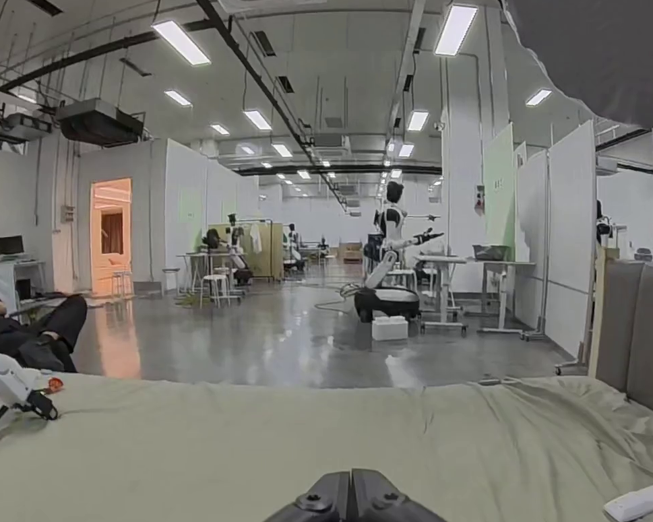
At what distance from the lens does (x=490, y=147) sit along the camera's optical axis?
160.98 inches

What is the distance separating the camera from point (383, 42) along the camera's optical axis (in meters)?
6.08

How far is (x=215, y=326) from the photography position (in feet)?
13.83

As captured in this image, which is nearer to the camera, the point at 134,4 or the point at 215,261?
the point at 134,4

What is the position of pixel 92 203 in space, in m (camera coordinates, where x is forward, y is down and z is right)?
(6.705, -1.235, -4.613)

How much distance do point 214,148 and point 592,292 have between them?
7.43m

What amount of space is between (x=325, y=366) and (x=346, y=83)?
20.415 ft

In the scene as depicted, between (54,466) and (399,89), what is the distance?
7.46m

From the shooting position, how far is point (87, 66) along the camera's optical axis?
5.76 m

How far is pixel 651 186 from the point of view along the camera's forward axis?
6.08 metres

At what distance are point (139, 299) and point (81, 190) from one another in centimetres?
272.1

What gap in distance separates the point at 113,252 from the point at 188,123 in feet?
9.77

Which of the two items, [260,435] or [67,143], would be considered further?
[67,143]

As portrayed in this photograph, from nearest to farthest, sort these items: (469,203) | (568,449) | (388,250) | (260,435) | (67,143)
(568,449) → (260,435) → (388,250) → (469,203) → (67,143)

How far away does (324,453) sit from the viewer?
0.64 m

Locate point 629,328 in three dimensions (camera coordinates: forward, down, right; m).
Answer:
(0.751, 0.149, 0.759)

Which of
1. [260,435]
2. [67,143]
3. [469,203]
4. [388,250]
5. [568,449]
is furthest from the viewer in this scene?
[67,143]

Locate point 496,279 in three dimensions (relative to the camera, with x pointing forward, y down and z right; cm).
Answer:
(454.2, 20.6, 215.9)

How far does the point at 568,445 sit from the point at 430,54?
22.493 ft

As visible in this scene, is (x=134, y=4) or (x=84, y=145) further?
(x=84, y=145)

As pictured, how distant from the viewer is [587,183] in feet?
7.28

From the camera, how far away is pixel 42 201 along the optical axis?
606.9 cm

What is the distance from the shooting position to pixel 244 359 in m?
3.02
